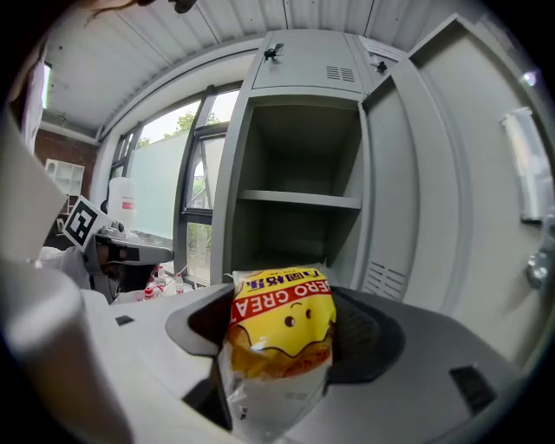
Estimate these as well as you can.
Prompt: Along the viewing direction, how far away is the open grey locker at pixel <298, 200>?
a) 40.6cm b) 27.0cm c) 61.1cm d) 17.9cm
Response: b) 27.0cm

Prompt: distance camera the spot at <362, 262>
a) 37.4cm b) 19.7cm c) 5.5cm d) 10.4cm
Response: b) 19.7cm

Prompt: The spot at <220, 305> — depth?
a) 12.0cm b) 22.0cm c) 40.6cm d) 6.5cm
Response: d) 6.5cm

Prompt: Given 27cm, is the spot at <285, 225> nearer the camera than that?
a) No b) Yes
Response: a) No

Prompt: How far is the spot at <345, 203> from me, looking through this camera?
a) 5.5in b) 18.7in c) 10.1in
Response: c) 10.1in

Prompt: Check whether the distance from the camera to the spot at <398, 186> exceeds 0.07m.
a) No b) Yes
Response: b) Yes

